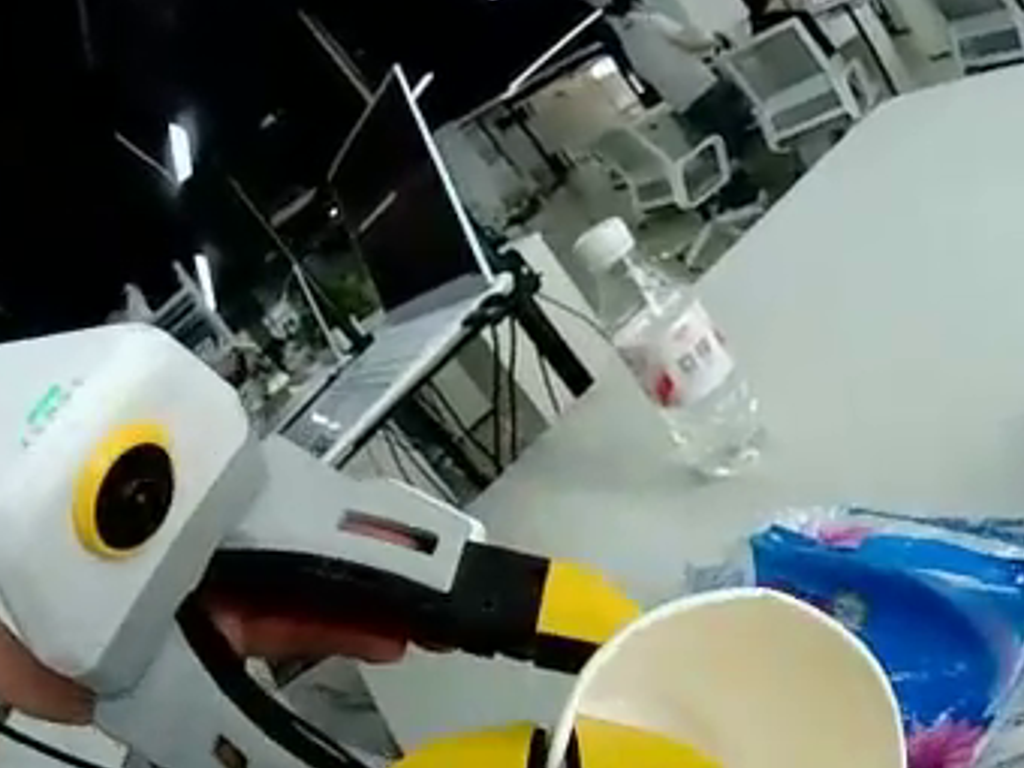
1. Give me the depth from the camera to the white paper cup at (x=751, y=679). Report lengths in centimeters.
12.1 centimeters
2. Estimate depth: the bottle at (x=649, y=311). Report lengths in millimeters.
355 millimeters
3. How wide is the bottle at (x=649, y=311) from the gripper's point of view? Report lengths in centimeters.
5.4 centimeters
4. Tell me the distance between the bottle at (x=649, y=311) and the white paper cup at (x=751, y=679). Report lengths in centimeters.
26.4 centimeters
